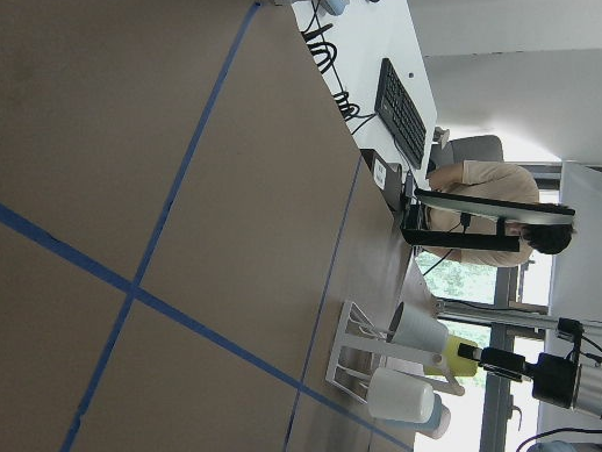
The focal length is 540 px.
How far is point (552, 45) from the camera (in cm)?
227.7
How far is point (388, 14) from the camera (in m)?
1.378
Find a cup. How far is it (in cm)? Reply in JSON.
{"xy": [398, 396], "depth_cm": 79.7}
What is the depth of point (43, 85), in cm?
37.2
